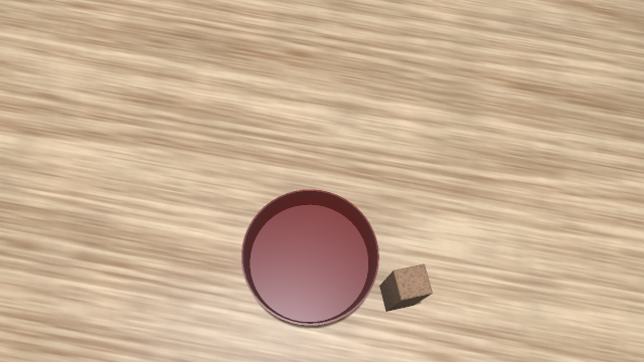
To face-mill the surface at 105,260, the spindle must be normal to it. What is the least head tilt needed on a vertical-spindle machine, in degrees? 0
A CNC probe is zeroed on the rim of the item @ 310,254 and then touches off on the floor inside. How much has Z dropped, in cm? 2.8
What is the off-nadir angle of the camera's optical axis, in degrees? 20
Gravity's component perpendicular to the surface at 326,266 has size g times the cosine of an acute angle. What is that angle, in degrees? 0
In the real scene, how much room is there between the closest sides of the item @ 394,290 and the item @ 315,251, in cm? 0.8
